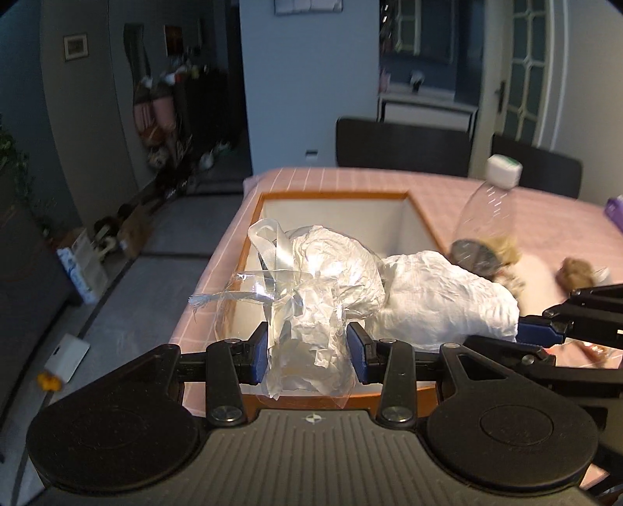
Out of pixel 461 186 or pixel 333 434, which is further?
pixel 461 186

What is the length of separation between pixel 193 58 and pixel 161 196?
6.393ft

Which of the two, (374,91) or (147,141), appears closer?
(374,91)

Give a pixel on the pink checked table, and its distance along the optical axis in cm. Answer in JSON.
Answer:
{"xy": [389, 179], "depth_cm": 69.2}

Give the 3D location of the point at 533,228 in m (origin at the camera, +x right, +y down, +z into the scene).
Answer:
(0.505, -0.072, 0.528)

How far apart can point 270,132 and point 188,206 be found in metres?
0.891

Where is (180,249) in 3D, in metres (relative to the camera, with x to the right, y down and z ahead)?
(-0.867, -0.068, 1.741)

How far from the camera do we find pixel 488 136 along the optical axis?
5.630ft

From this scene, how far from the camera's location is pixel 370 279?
0.509 feet

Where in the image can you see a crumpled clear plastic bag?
(323, 280)

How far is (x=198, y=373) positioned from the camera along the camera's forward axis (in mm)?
91

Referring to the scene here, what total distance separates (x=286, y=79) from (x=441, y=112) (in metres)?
1.099

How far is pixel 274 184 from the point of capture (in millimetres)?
677

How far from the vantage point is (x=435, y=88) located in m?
2.052

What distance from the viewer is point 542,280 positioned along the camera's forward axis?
15.55 inches

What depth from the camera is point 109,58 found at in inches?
57.72

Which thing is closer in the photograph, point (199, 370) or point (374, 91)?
point (199, 370)

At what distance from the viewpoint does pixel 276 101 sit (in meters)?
1.775

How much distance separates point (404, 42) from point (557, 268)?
2.317 meters

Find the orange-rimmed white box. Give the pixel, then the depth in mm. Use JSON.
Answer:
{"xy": [331, 195], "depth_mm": 385}
